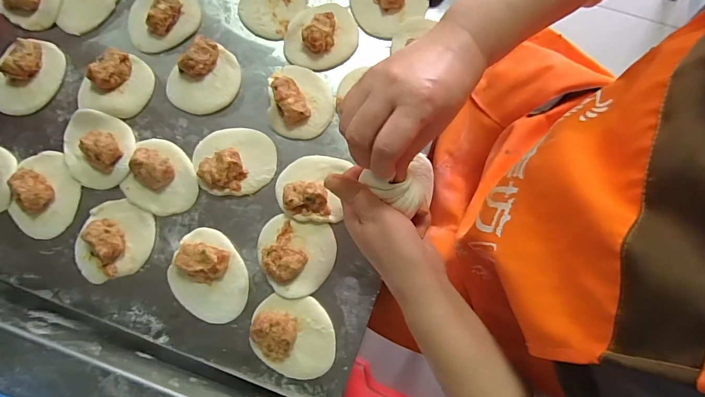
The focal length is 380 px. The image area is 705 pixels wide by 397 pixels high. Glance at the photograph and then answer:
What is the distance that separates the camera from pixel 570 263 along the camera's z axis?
246 millimetres

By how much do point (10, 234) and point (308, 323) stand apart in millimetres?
362

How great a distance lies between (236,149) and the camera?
1.476 ft

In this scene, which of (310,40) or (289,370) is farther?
(310,40)

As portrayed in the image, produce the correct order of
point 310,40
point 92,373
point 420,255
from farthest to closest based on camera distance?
point 310,40 > point 92,373 > point 420,255

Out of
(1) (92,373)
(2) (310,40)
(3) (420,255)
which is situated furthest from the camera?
(2) (310,40)

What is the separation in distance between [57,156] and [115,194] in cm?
8.3

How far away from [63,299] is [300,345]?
0.892ft

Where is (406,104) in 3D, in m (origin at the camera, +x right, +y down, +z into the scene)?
(0.037, -0.065, 0.262)

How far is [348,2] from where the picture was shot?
500mm

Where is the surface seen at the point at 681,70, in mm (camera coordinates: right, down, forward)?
(194, -76, 223)

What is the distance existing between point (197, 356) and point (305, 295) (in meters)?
0.137

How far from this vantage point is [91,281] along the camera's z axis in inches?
16.68

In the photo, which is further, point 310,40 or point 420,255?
point 310,40

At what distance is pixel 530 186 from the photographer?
0.958 feet

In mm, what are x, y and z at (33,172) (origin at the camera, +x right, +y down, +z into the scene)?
(-365, -30, 434)

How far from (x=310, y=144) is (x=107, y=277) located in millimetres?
271

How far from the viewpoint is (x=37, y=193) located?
0.422m

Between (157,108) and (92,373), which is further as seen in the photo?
(157,108)

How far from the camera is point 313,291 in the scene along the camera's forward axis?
0.422m

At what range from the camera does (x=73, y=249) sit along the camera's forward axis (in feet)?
1.428

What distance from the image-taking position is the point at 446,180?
1.578 ft

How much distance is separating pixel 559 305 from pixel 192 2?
526 millimetres
